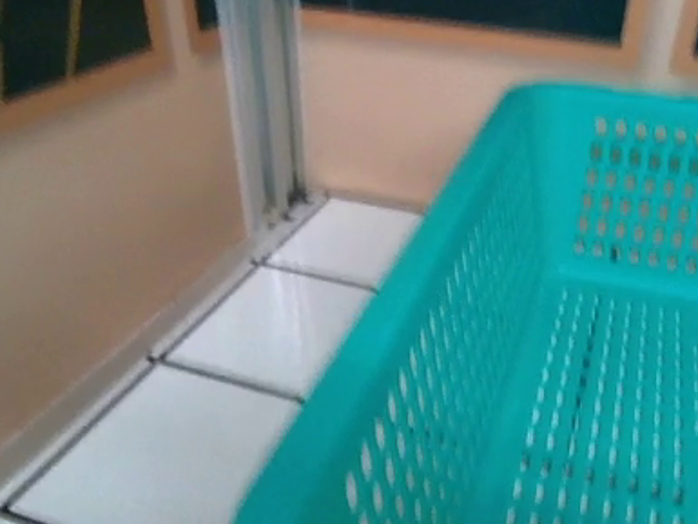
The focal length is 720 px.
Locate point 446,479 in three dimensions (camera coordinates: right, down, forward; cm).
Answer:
(3.4, 7.6, 24.3)

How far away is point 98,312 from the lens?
0.416 m

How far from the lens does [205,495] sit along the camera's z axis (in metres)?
0.287

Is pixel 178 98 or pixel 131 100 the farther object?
pixel 178 98

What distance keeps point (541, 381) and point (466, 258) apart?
9.7 centimetres

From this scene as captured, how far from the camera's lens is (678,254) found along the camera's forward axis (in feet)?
1.272

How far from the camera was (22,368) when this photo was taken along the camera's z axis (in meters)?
0.368

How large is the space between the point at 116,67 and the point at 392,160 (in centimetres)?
19.9

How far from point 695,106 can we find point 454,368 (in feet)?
0.721

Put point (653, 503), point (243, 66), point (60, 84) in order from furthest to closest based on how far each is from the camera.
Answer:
1. point (243, 66)
2. point (60, 84)
3. point (653, 503)

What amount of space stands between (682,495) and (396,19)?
0.349 meters

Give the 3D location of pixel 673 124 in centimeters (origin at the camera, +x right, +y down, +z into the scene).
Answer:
(17.2, -7.4, 37.1)

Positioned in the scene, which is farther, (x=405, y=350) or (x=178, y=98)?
(x=178, y=98)

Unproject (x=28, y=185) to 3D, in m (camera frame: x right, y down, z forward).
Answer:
(-0.155, -0.036, 0.372)

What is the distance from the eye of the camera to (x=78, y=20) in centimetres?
38.9

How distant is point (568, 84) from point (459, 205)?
159 millimetres

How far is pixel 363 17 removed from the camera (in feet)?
1.623

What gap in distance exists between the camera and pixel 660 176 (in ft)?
1.246

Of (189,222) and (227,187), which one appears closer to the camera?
(189,222)

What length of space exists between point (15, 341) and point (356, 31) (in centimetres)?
29.0

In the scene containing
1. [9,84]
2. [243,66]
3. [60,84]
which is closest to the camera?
[9,84]

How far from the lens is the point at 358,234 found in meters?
0.467

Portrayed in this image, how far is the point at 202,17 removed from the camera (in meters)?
0.477
